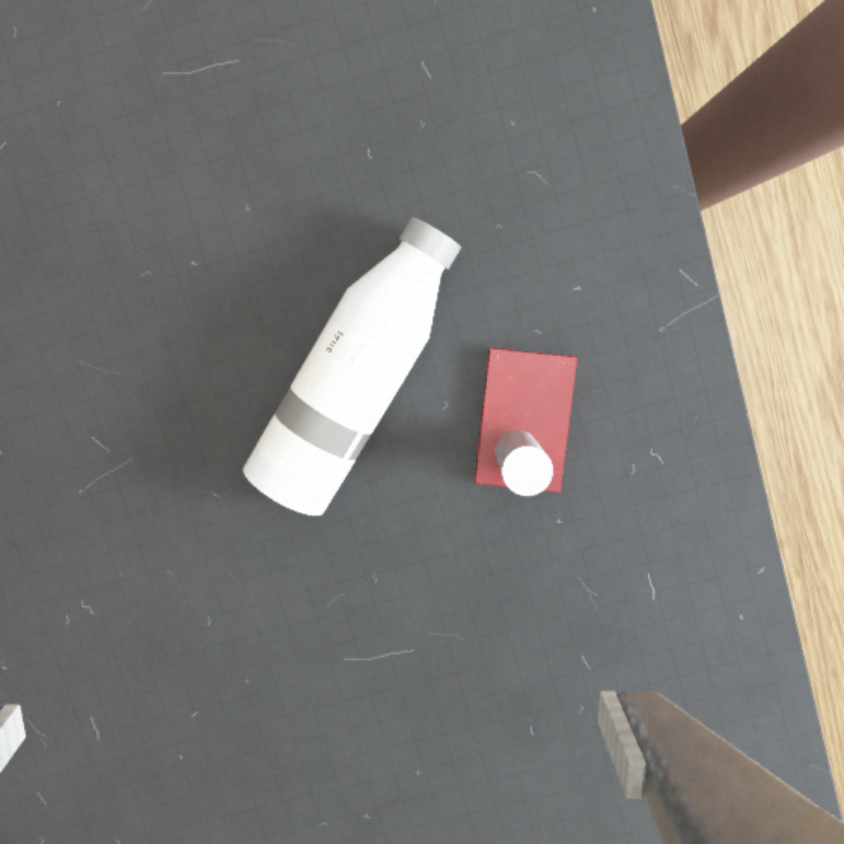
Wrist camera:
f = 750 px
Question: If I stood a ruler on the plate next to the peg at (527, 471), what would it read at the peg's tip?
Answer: 2.3 inches

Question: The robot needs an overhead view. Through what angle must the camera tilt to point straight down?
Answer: 8 degrees

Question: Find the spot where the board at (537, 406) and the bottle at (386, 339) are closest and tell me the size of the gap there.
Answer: 1.4 inches

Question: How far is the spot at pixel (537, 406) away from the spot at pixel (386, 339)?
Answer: 3.8 inches

